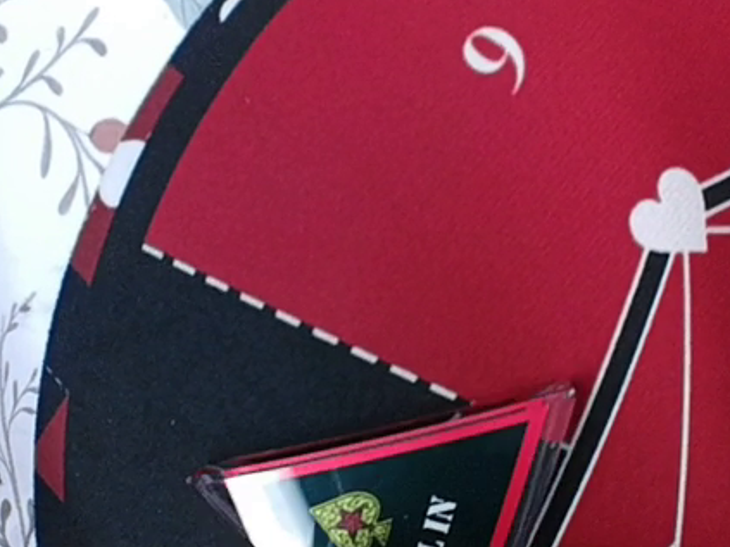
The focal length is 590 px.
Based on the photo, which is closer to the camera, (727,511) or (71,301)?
(727,511)

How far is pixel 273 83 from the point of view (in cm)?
10.6

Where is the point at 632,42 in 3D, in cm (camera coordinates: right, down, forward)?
(4.9, -4.4, 9.6)

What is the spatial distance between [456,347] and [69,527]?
0.306 ft

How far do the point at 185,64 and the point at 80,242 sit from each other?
4.1 centimetres

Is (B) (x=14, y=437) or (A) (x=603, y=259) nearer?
(A) (x=603, y=259)

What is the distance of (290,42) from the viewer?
106mm

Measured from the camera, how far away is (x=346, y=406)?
0.103 meters

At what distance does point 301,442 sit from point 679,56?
0.101 metres

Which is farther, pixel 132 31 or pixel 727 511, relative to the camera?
pixel 132 31

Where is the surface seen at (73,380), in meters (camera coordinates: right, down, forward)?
(-0.061, 0.021, 0.112)

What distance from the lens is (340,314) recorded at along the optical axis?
103 millimetres

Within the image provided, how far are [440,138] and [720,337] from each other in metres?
0.062

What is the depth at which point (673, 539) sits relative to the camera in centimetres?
9.3

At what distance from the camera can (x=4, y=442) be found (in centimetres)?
11.7

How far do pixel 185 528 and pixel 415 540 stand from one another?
0.047m

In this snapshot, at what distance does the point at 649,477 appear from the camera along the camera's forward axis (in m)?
0.094

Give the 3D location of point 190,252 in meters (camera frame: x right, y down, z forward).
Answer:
(-0.033, -0.004, 0.108)

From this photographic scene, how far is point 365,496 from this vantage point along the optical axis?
98 mm

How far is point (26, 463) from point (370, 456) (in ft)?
0.271

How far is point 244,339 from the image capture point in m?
0.106
